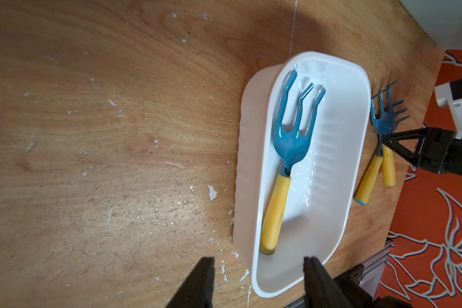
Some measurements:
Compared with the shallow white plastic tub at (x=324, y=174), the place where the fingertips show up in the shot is lower.
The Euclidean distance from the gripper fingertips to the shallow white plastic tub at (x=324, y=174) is 0.23 m.
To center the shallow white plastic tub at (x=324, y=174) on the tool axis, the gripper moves 0.10 m to the right and 0.08 m down.
